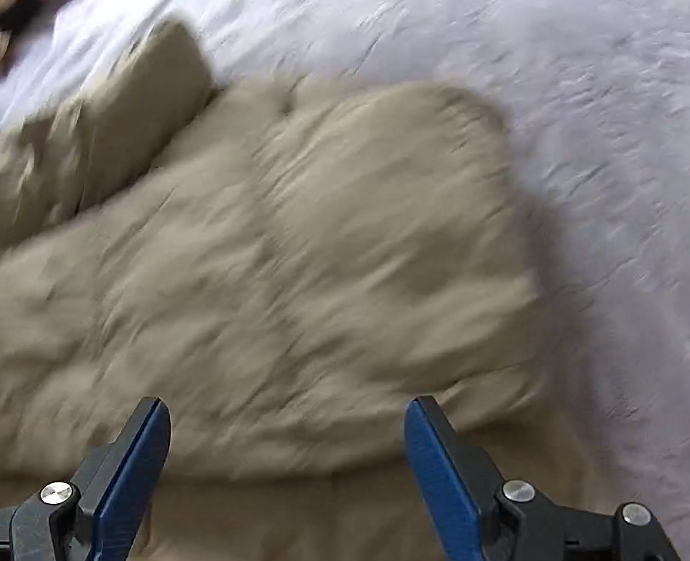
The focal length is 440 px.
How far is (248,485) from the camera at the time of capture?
0.171 m

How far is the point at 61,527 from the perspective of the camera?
5.7 centimetres

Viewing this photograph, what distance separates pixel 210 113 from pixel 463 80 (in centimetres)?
17.0

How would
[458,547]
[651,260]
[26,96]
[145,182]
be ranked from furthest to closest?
[26,96], [145,182], [651,260], [458,547]

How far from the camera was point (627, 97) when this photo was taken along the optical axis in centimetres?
23.6

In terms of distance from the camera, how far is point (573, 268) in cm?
20.3

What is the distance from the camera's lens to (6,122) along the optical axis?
1.333 ft

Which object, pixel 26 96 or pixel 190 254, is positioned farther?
pixel 26 96

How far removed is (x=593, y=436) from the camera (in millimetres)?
165

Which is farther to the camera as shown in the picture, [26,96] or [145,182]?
[26,96]

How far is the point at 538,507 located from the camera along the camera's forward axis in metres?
0.068

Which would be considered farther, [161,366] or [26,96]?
[26,96]

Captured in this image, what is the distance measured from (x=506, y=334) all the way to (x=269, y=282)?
97mm

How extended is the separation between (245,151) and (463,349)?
152 millimetres

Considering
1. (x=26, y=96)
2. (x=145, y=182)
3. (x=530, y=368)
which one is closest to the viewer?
(x=530, y=368)

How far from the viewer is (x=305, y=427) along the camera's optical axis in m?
0.158

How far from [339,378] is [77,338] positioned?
13.8 cm

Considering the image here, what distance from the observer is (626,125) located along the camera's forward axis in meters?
0.228

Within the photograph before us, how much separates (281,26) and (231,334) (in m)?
0.293

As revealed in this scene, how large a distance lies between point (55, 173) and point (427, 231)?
0.877 ft

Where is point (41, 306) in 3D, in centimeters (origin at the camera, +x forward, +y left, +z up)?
(20.6, 16.9, -1.3)

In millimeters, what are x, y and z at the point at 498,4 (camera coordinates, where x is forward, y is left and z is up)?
(297, -133, 225)

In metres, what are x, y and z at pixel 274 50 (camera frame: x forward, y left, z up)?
(0.321, 0.052, 0.188)
